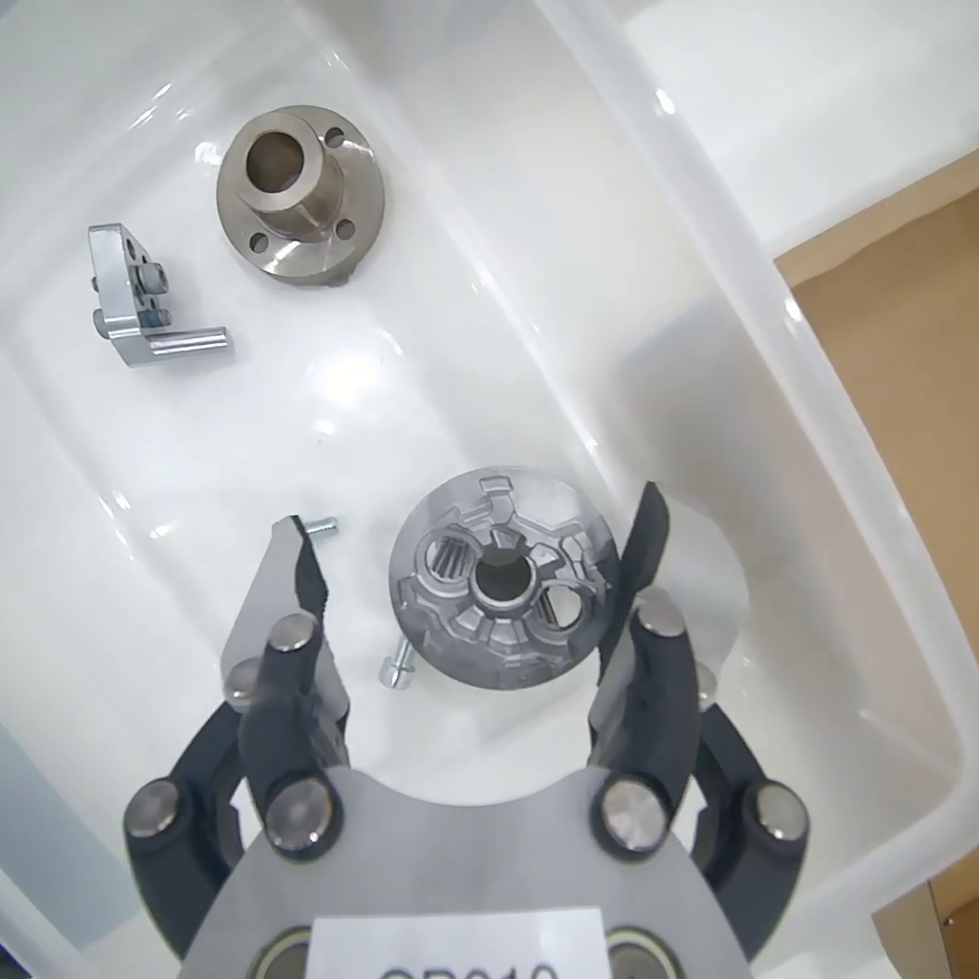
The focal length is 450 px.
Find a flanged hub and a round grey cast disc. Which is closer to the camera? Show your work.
Flanged hub: pixel (302, 204), depth: about 13.7 cm
Round grey cast disc: pixel (502, 593), depth: about 10.6 cm
Compare the depths: 10.6 < 13.7
Closer to the camera: round grey cast disc
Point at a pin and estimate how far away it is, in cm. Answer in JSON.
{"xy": [193, 343], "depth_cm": 15.1}
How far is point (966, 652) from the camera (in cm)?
16.6
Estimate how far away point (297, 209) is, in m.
0.137
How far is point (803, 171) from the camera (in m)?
0.152
